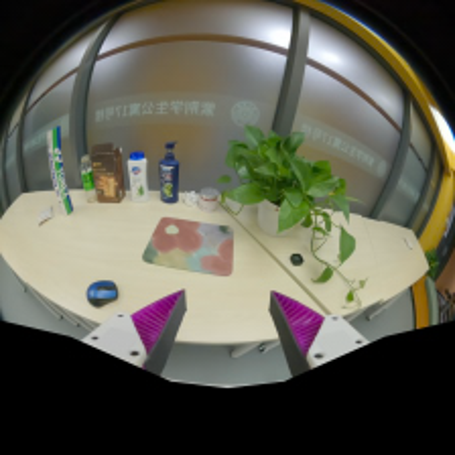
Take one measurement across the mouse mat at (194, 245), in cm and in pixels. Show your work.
Physical size ~ 25.2 cm
Endpoints: (152, 238), (232, 252)
Apparent size = sqrt((232 - 152)**2 + (252 - 238)**2) = 81 px
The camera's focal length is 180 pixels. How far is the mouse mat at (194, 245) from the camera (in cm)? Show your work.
Distance = focal length * physical size / apparent size = 180 * 25.2 / 81 = 56.0 cm
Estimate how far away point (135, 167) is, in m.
0.561
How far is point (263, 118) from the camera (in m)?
0.662
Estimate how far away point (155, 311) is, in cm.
11.4
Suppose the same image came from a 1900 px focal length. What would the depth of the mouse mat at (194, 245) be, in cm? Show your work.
Distance = focal length * physical size / apparent size = 1900 * 25.2 / 81 = 591.1 cm
